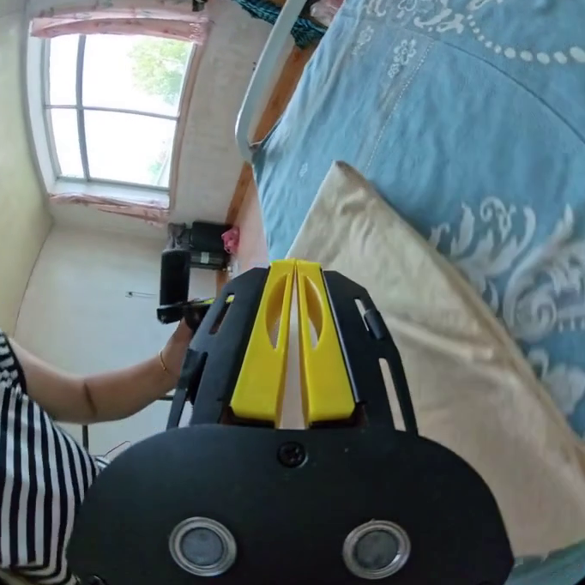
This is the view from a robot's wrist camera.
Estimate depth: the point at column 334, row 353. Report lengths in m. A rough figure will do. That's 0.08 meters.
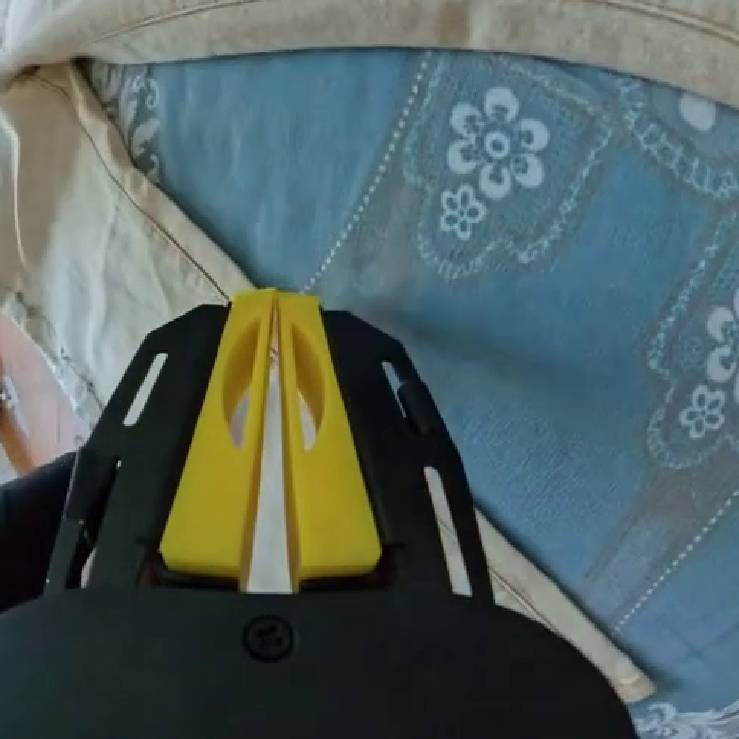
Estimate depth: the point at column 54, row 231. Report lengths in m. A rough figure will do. That's 0.33 meters.
